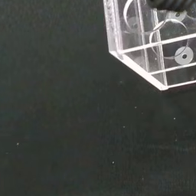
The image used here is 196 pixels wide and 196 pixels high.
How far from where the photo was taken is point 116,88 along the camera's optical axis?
0.878 feet

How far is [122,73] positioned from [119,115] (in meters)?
0.02

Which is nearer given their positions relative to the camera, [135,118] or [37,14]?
[135,118]

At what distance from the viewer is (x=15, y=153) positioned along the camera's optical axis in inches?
11.29

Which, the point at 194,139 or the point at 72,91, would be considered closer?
the point at 194,139

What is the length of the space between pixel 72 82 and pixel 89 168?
0.05m

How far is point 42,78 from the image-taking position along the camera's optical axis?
0.29 m

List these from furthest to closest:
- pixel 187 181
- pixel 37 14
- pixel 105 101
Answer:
pixel 37 14, pixel 105 101, pixel 187 181

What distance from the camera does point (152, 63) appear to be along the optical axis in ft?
0.85

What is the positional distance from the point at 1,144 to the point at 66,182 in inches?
1.99

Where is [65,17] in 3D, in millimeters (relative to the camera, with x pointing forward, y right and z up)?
(291, -20, 50)

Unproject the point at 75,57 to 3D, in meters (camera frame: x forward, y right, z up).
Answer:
(0.283, -0.014, 0.024)

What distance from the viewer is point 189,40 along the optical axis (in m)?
0.25

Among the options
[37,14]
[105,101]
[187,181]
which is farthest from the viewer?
[37,14]

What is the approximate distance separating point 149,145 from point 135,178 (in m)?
0.02

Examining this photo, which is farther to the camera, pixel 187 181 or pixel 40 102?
pixel 40 102

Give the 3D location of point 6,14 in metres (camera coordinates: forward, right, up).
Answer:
(0.310, -0.059, 0.054)

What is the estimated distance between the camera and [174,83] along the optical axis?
25.3 cm

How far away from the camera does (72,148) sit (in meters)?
0.27

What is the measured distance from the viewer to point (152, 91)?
25.8 centimetres

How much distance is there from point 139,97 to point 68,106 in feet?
0.14

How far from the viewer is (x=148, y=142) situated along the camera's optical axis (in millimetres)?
254

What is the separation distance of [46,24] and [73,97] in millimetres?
52
